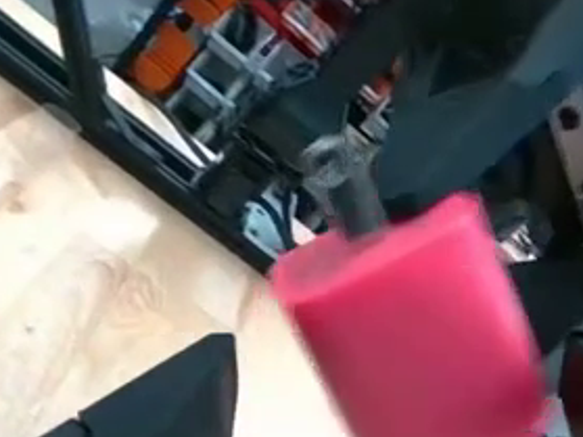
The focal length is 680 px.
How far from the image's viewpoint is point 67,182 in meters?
0.535

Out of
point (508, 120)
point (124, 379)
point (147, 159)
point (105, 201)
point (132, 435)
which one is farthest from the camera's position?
point (147, 159)

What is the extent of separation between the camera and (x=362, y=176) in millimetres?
103

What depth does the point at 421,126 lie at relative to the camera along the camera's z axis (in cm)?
12.2

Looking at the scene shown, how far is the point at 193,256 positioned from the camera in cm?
57.9

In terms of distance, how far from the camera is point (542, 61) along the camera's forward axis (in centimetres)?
12.6

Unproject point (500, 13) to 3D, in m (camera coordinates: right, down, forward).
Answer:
(0.047, -0.046, 0.151)

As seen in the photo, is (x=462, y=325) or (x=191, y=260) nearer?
(x=462, y=325)

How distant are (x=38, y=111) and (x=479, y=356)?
556mm

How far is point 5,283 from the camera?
404mm

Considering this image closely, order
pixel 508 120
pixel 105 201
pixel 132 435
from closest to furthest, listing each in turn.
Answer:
pixel 132 435
pixel 508 120
pixel 105 201

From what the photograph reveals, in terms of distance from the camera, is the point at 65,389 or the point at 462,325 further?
the point at 65,389

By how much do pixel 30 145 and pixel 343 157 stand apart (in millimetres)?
483

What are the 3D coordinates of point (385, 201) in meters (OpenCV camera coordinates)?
(0.015, -0.003, 0.106)

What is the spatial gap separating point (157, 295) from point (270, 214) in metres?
0.199

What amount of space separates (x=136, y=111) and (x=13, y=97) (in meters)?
0.147

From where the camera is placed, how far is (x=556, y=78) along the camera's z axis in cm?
12.8

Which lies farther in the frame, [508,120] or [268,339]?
[268,339]

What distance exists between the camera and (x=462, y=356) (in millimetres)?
99

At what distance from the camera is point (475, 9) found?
0.154m

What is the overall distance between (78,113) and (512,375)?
1.822 feet

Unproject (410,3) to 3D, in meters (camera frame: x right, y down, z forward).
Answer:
(0.029, -0.052, 0.165)

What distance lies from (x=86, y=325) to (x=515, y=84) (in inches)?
14.01
